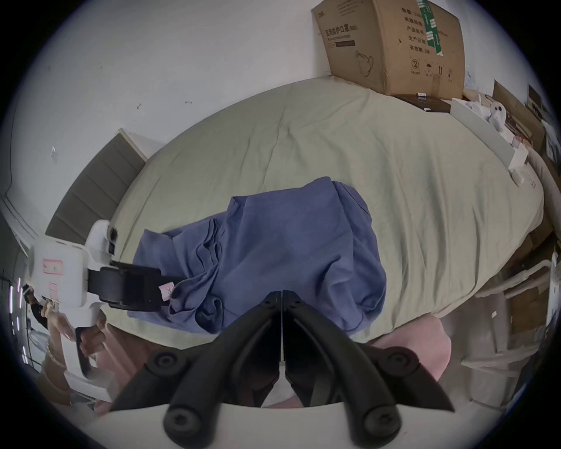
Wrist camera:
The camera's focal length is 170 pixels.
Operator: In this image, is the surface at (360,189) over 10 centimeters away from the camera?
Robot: yes
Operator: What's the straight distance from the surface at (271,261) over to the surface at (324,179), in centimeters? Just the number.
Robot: 12.9
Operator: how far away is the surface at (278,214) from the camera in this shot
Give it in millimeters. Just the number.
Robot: 212
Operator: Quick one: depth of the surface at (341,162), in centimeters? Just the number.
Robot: 25.8
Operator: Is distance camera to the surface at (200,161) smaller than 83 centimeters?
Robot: yes
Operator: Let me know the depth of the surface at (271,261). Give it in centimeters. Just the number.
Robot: 18.3
